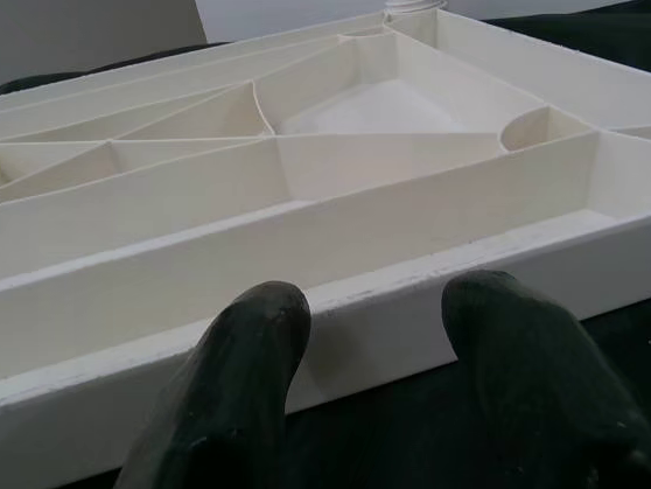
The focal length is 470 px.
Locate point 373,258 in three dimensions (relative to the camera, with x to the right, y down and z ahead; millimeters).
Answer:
(14, 4, 136)

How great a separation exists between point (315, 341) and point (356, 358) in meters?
0.01

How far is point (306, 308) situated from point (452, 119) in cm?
17.7

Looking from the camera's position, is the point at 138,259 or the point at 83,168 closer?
the point at 138,259

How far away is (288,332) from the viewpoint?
0.275 ft

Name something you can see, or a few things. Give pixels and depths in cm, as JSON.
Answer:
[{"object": "rim wall", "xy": [372, 264], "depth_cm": 13.8}]

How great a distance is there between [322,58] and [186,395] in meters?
0.26

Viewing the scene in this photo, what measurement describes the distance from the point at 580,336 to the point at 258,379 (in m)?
0.05

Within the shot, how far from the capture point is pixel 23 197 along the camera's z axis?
0.16 m

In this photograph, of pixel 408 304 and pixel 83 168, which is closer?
pixel 408 304

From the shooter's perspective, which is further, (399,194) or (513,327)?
(399,194)

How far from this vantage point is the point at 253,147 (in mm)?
174

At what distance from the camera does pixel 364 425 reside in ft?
0.38

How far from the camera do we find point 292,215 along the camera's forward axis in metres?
0.13

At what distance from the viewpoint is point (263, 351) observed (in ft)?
0.23

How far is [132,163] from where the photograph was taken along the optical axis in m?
0.20

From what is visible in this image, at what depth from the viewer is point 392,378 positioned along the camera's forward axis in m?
0.12

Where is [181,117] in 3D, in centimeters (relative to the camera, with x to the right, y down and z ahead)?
(-6.6, -5.8, 21.7)
